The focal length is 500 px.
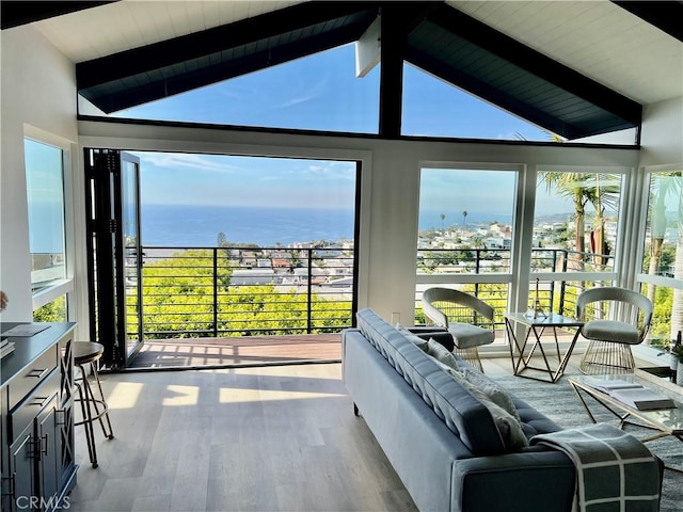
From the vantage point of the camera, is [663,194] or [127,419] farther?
[663,194]

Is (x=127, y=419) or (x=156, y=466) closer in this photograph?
(x=156, y=466)

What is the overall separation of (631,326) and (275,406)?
10.9 feet

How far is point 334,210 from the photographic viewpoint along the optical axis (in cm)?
606

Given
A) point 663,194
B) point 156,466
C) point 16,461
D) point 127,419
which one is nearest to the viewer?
point 16,461

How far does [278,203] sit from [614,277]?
4.02m

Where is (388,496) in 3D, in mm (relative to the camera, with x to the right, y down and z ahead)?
(247, 1250, 2580)

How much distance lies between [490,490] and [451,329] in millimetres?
2711

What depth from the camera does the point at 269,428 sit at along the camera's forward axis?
11.0ft

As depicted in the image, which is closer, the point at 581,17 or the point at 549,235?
the point at 581,17

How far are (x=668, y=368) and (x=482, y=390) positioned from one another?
7.80 feet

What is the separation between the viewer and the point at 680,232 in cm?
489

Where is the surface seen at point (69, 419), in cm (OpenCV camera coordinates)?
(-136, 82, 249)

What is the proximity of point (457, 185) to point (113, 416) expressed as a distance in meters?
3.68

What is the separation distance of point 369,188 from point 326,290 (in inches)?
70.7

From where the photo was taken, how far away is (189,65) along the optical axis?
14.2ft

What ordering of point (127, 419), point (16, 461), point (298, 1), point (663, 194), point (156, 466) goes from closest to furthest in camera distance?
point (16, 461) → point (156, 466) → point (127, 419) → point (298, 1) → point (663, 194)

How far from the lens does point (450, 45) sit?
483 centimetres

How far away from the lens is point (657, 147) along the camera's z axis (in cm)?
506

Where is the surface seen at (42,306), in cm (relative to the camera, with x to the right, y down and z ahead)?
(-216, 37, 358)

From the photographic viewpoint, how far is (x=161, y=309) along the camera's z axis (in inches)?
228

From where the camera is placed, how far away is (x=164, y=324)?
573 cm

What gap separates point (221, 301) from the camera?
5.91m
